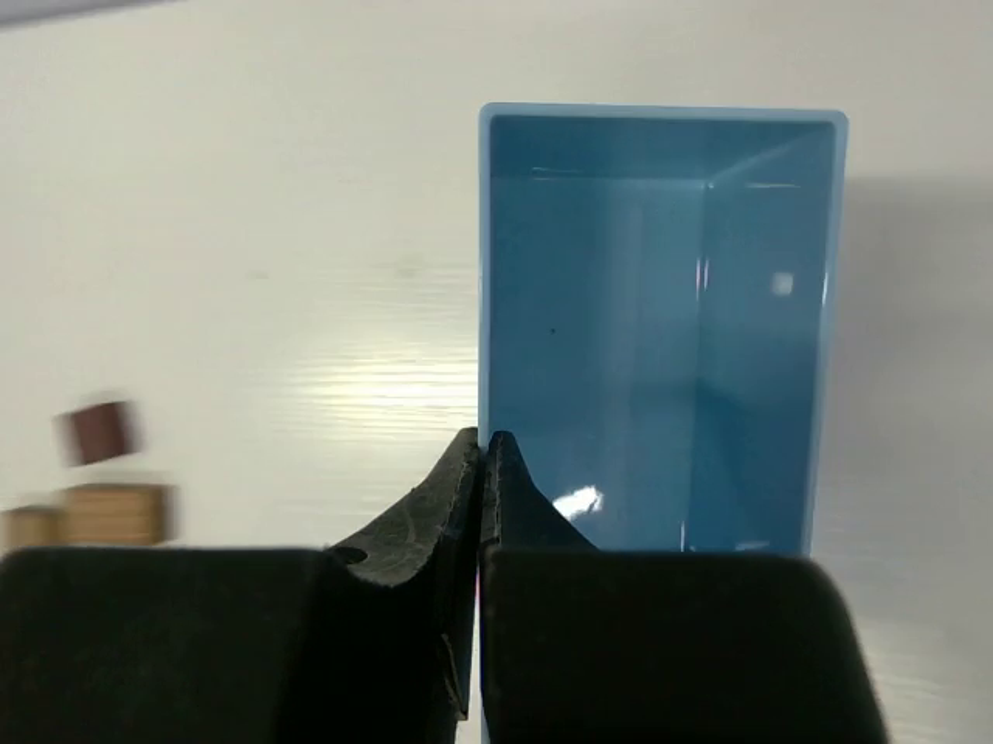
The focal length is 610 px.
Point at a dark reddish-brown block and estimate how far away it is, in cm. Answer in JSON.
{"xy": [98, 430], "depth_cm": 32.5}
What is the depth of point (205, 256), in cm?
32.1
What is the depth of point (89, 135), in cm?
33.7
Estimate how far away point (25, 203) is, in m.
0.351
